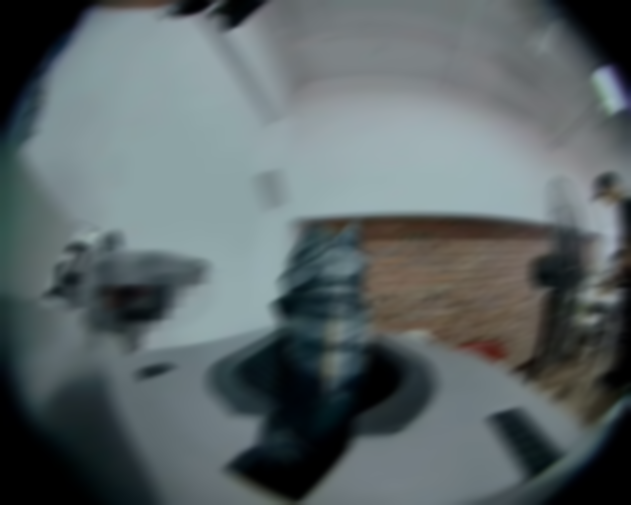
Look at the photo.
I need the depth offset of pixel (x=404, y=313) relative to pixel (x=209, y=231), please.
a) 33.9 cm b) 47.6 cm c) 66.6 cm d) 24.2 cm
a) 33.9 cm
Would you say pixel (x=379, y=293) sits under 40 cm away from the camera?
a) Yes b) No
b) No
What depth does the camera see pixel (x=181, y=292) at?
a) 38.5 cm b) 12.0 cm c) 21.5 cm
a) 38.5 cm
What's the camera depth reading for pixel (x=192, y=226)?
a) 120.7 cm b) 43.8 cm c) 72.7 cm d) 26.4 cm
b) 43.8 cm
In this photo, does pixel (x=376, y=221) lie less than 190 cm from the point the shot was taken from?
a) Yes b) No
a) Yes
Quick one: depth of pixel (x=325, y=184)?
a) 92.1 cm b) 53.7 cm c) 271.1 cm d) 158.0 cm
a) 92.1 cm
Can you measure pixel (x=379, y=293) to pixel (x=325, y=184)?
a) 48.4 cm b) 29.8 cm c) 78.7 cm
c) 78.7 cm
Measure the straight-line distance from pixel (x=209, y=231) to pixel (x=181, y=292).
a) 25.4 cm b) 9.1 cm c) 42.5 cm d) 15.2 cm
a) 25.4 cm
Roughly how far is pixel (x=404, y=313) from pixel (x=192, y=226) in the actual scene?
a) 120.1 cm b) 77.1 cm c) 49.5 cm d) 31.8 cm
a) 120.1 cm
